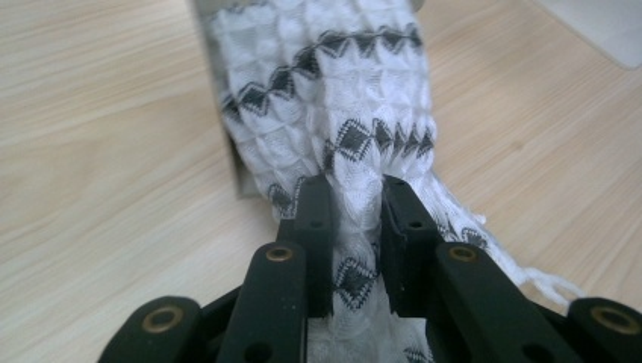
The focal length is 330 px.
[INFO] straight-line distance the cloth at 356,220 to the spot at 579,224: 13.0 centimeters.
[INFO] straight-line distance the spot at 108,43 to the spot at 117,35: 0.6 centimeters.
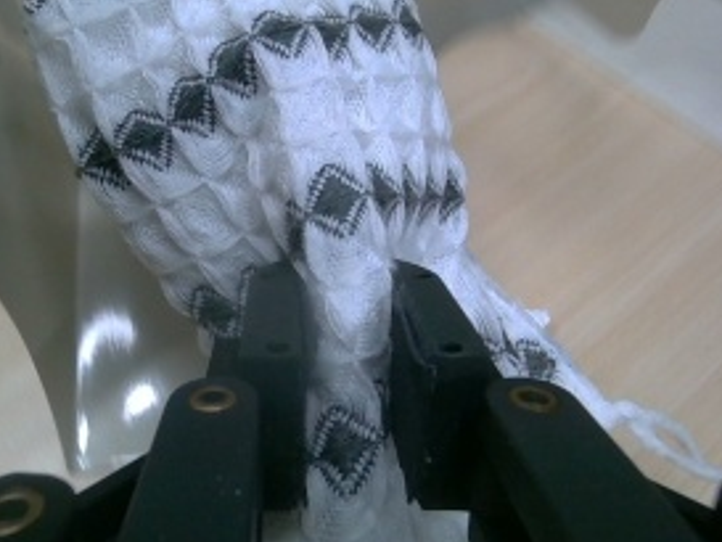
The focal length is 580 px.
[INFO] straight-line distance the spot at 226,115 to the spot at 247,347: 4.1 centimeters.
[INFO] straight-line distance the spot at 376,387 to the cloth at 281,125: 4.4 centimeters.
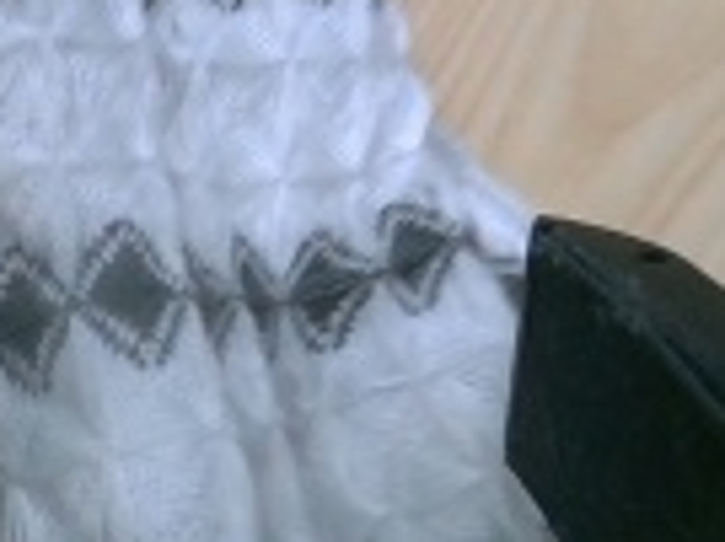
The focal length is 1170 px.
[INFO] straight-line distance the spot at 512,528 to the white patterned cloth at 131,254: 4.1 centimeters.
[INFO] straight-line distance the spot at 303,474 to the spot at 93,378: 2.2 centimeters.
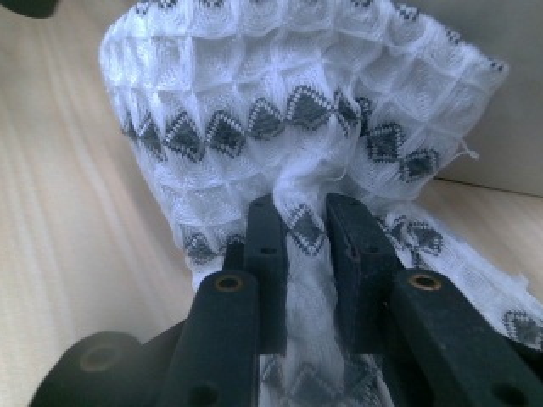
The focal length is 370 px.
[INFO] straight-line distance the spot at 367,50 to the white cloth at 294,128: 2.4 centimeters.
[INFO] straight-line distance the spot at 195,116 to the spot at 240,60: 1.6 centimeters.
